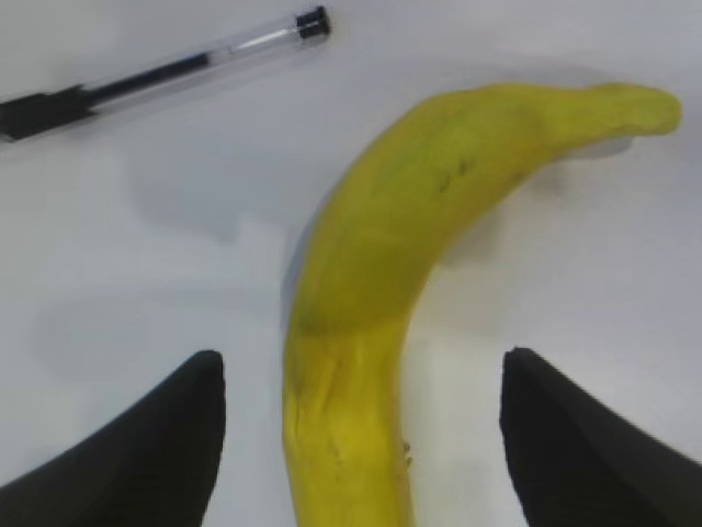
* **the banana at (383, 265) approach-axis distance ahead of gripper:** 2.5 centimeters
* **tool tip to the pen at (163, 70) along axis:** 8.2 centimeters
* **the pen at (163, 70) left-right offset relative to the gripper:** 6.3 centimeters to the left
* **end effector lateral offset to the banana at (383, 265):** 0.6 centimeters to the right
